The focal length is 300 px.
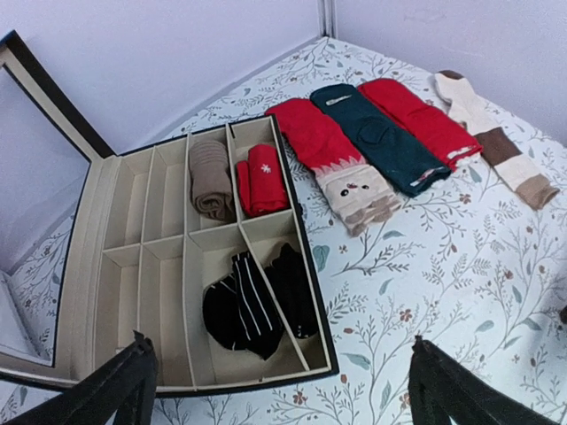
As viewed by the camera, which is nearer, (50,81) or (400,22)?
(50,81)

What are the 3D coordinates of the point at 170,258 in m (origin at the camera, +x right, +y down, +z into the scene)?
(-0.133, 0.060, 0.346)

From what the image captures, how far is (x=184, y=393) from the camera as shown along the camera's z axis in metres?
0.22

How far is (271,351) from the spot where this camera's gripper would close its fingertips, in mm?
193

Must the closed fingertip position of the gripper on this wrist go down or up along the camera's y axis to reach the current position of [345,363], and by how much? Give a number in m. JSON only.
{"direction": "down", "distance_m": 0.099}

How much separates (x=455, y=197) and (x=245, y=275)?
0.28 metres

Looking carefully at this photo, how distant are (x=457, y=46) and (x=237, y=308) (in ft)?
1.98

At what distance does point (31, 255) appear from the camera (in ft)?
1.28

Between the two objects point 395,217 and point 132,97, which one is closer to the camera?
point 395,217

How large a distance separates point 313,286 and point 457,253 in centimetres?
18.3

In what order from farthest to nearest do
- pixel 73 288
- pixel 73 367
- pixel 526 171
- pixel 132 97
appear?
pixel 132 97 → pixel 526 171 → pixel 73 288 → pixel 73 367

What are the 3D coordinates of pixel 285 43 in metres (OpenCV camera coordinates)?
(0.011, -0.370, 0.611)

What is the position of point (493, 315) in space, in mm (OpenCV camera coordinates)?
(232, 117, 261)

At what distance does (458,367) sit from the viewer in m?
0.07

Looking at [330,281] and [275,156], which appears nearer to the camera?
[330,281]

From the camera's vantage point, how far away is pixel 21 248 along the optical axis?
373mm

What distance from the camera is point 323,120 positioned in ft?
1.43

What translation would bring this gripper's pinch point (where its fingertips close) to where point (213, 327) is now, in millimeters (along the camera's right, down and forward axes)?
(-68, 69, 192)

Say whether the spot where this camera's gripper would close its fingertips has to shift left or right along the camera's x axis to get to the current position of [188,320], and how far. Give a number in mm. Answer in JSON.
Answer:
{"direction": "left", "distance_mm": 87}

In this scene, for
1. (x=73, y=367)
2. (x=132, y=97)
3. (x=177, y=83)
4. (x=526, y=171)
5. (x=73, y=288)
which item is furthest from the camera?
(x=177, y=83)

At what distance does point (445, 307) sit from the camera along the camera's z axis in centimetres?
27.8

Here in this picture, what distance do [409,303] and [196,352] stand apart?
0.22 metres

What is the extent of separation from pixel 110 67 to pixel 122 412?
1.477 feet

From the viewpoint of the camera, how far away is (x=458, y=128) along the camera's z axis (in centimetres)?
40.0

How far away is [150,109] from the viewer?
0.46 metres

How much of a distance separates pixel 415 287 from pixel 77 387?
31.3 cm

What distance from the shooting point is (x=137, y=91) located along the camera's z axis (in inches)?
16.74
